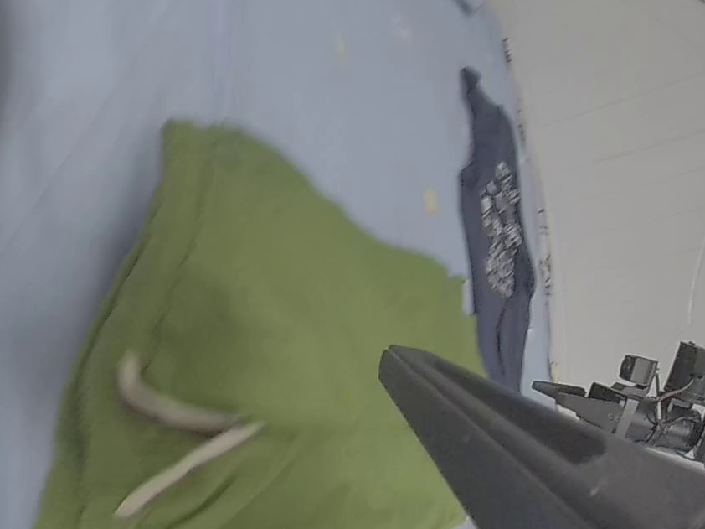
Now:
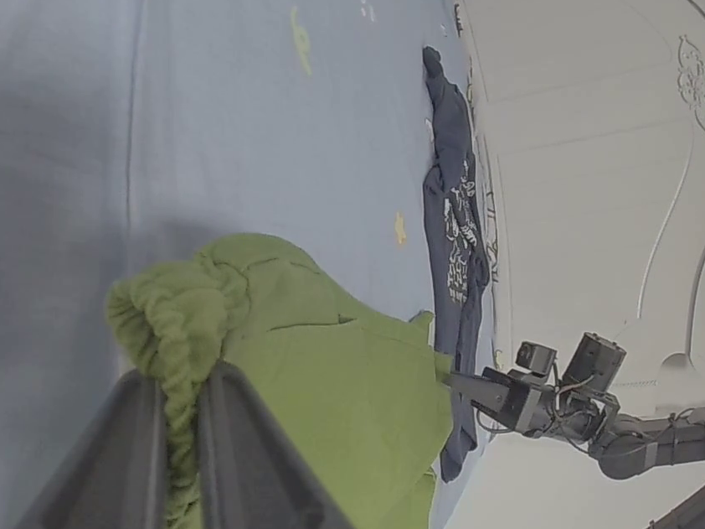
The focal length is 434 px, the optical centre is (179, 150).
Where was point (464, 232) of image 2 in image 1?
[507, 232]
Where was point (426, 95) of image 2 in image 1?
[464, 105]
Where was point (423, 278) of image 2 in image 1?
[455, 251]
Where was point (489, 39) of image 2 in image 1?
[537, 68]
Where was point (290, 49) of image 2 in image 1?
[333, 46]
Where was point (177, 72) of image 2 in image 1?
[256, 45]
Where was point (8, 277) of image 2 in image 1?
[166, 124]
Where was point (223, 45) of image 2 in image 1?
[284, 36]
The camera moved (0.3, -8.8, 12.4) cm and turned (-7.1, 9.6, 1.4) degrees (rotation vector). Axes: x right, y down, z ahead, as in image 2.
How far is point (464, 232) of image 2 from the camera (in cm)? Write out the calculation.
In image 1: (507, 232)
Lens distortion: too large to triangulate
Depth: about 61.3 cm
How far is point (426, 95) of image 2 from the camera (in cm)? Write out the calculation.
In image 1: (464, 105)
Lens distortion: too large to triangulate
Depth: about 58.1 cm
